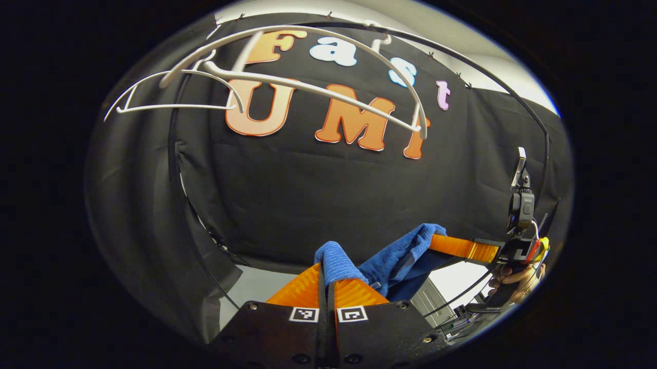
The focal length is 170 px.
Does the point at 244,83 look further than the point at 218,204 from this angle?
No

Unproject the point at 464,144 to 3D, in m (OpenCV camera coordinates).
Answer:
(0.954, -0.351, 0.837)

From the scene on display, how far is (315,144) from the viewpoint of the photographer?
2.200ft

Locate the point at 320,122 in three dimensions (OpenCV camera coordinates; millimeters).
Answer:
(-38, -306, 627)

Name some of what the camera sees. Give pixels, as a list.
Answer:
- blue garment (405, 257)
- rail (505, 86)

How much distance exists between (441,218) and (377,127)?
0.984 meters

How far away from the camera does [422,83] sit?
61.5 centimetres

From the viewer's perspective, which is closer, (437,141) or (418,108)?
(418,108)

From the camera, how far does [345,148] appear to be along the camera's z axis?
70.4 cm

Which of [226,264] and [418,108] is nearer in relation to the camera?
[418,108]

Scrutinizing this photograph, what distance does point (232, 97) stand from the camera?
0.477m

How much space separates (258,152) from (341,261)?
65.7 centimetres

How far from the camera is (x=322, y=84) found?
55.3cm

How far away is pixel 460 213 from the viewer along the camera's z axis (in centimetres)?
107.5

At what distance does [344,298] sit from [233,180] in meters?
0.778

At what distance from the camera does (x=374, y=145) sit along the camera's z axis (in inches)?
28.48

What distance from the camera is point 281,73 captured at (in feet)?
1.593

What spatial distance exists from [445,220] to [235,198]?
1.494 metres
